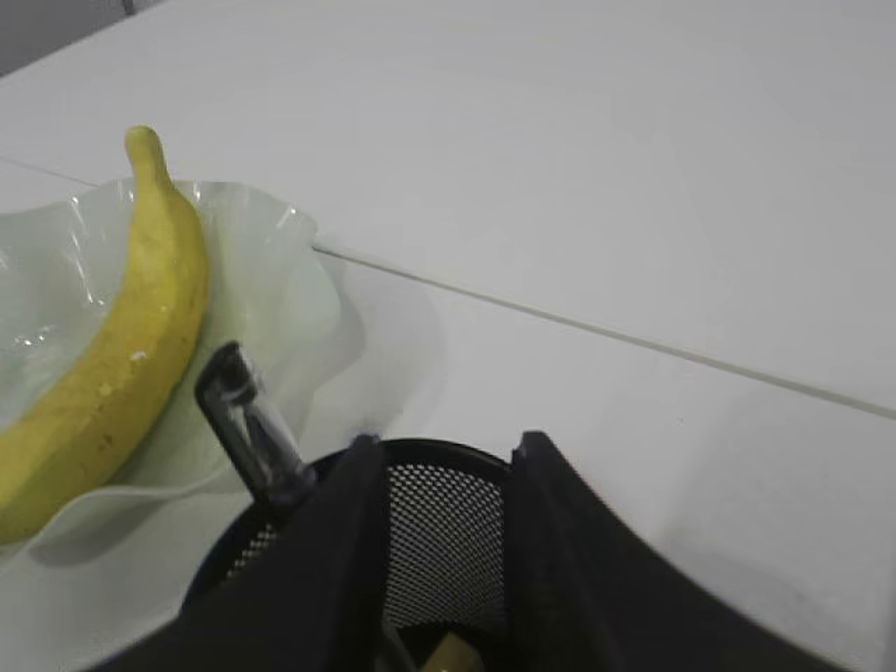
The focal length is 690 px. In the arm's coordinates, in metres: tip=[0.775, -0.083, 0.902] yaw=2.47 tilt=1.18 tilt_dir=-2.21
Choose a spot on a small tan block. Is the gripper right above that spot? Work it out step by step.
Small tan block: pixel (457, 650)
Going straight down, the gripper lands at: (474, 660)
Offset right in the picture ≈ -0.005 m
Offset up in the picture ≈ 0.003 m
Picture right, in the arm's axes = (cos(yaw), sin(yaw)) = (cos(2.47), sin(2.47)) = (-0.783, 0.622)
Picture up, in the arm's axes = (-sin(yaw), cos(yaw)) = (-0.622, -0.783)
Move = offset right × picture right + offset up × picture up = -0.005 × (-0.783, 0.622) + 0.003 × (-0.622, -0.783) = (0.002, -0.005) m
Goal = tip + move = (0.775, -0.083) + (0.002, -0.005) = (0.777, -0.088) m
Length of the move = √(0.002² + (-0.005)²) = 0.005 m
Lined up (within 0.02 m)? 0.005 < 0.02, so yes
